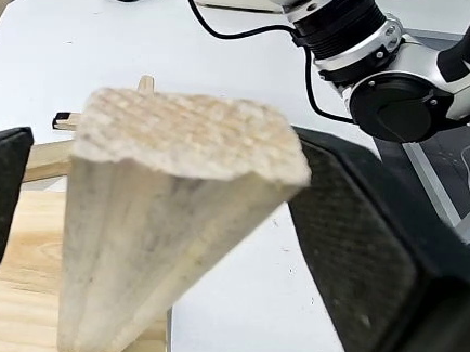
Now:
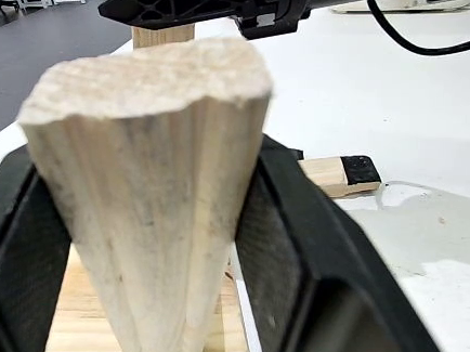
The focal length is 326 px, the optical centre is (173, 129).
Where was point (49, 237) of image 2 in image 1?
on the gripper
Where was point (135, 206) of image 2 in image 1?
moved
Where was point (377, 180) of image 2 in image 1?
hidden
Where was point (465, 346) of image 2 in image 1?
[264, 263]
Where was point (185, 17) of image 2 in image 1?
moved
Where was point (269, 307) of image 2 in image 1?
on the gripper
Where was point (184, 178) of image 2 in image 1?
moved
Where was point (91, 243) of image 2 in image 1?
on the gripper
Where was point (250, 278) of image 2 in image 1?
on the gripper
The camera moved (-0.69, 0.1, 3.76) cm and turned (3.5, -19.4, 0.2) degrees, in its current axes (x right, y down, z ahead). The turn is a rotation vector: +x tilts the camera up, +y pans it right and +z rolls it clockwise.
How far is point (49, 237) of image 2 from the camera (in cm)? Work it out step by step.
Same point in image 1: it moves with the camera, so can't triangulate
Depth by eye ≈ 7.1 cm
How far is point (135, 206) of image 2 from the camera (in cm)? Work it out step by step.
Same point in image 1: it moved, so can't triangulate
Depth by eye ≈ 6.9 cm
